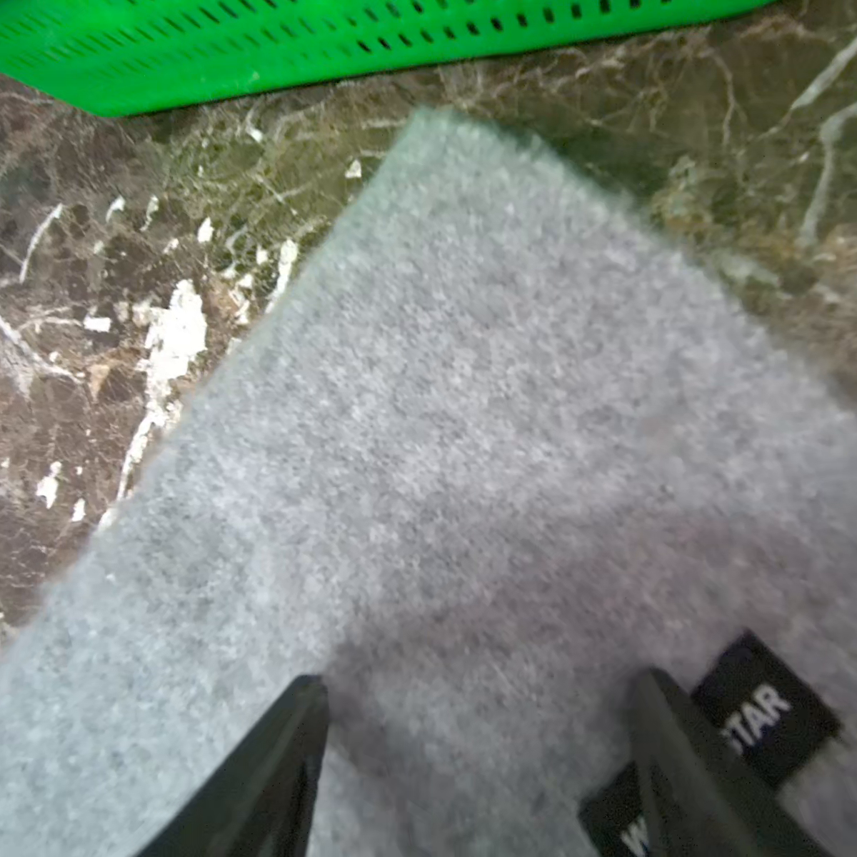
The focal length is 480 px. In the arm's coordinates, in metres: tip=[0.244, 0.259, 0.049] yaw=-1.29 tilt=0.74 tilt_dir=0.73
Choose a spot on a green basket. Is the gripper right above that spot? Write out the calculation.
Green basket: pixel (122, 58)
Going straight down, the gripper lands at: (527, 657)
Offset right in the picture ~ -0.128 m
Offset up in the picture ~ 0.181 m
Picture right, in the arm's axes = (cos(yaw), sin(yaw)) = (cos(-1.29), sin(-1.29)) = (0.277, -0.961)
Picture up, in the arm's axes = (-sin(yaw), cos(yaw)) = (0.961, 0.277)
Move = offset right * picture right + offset up * picture up = -0.128 * (0.277, -0.961) + 0.181 * (0.961, 0.277) = (0.138, 0.173) m
New position = tip + move = (0.244, 0.259) + (0.138, 0.173) = (0.382, 0.432) m
Length of the move = sqrt(0.138**2 + 0.173**2) = 0.221 m
Lined up (within 0.02 m)? 0.221 >= 0.02, so no
